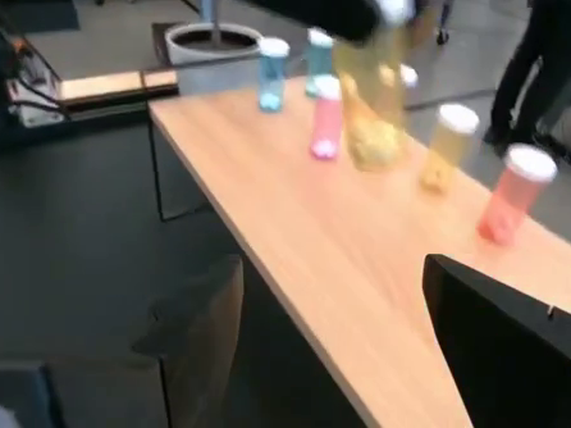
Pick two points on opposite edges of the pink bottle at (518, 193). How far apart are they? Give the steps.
Physical size ≈ 6.8 cm
Edges: (499, 243), (537, 147)
Size in pixels = √((537 − 499)² + (243 − 147)²) = 103 px
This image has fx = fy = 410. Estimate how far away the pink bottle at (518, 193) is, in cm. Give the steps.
Depth = focal length × physical size ÷ size in pixels = 410 × 6.8 ÷ 103 = 27.1 cm
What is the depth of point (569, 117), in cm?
262.8
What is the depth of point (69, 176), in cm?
52.7
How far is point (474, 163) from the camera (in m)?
2.228
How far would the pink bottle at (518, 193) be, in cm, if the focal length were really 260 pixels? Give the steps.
Depth = focal length × physical size ÷ size in pixels = 260 × 6.8 ÷ 103 = 17.2 cm
